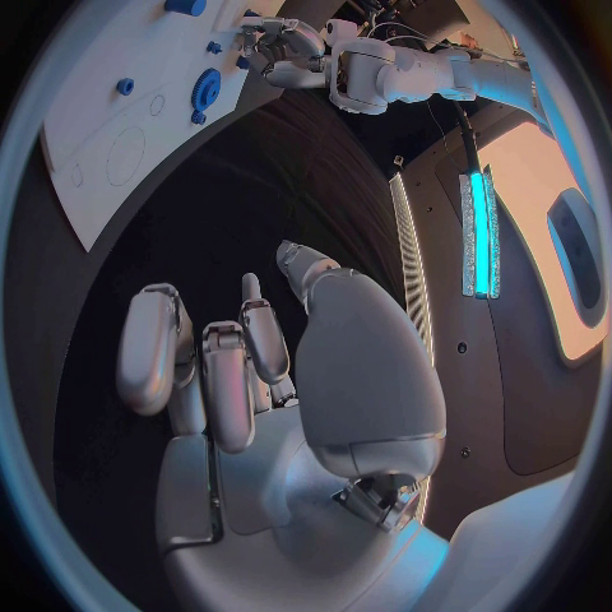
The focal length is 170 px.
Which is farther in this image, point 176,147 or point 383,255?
point 383,255

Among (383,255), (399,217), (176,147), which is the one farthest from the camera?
(399,217)

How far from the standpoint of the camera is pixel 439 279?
4.575ft

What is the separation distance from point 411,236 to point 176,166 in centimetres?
228.2

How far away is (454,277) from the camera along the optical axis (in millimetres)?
1250

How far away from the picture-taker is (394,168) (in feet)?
8.36

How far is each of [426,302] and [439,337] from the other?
32.0 centimetres

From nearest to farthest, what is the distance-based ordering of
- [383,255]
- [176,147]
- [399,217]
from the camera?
[176,147] < [383,255] < [399,217]

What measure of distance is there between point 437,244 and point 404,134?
1819mm

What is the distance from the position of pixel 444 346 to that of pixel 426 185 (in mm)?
1876

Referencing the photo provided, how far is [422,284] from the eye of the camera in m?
1.53

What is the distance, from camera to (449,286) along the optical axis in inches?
50.38

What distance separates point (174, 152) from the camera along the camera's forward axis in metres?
0.21

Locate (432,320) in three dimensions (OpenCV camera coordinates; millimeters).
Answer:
(1230, 111, 1335)

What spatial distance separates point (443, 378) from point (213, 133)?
1772 mm

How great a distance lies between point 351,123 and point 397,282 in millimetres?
2344

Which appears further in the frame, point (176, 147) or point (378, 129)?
point (378, 129)

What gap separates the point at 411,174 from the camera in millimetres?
2216

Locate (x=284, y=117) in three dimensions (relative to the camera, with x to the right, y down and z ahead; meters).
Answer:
(-0.131, -1.247, 1.105)

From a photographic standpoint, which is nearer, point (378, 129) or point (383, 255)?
point (383, 255)

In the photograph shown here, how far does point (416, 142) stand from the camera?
2.00 meters

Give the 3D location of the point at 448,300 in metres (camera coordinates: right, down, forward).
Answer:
(1.361, -0.041, 1.255)

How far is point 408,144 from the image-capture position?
6.922 ft
